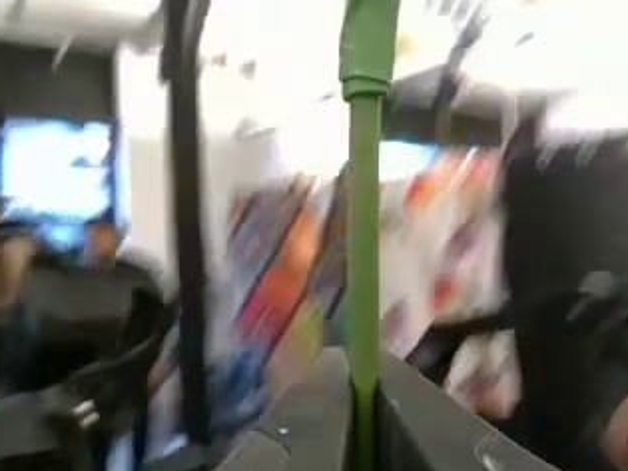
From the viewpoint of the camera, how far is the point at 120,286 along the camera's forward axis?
0.396 meters

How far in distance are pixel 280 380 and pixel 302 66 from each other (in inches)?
78.06

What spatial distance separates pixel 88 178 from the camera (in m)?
4.526

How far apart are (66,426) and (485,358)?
2377mm

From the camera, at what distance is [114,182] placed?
14.941 ft

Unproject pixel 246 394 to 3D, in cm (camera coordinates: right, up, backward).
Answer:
(-39.9, -92.8, -372.7)

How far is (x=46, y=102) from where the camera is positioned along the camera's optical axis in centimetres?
445.6

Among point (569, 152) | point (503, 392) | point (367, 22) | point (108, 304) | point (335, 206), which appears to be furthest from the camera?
point (335, 206)

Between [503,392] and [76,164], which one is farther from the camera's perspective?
[76,164]

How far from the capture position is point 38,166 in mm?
4388

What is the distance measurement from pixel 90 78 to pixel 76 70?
4.17 inches

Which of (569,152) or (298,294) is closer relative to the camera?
(569,152)

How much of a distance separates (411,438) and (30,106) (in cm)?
482.7

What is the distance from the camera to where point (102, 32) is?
4532mm

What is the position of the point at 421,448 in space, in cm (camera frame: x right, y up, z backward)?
(1.2, -2.4, -7.1)

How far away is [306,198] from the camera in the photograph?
3306mm

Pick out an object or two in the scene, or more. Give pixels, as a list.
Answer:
- green stem (361, 284)

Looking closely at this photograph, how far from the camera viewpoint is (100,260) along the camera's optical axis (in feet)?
1.325
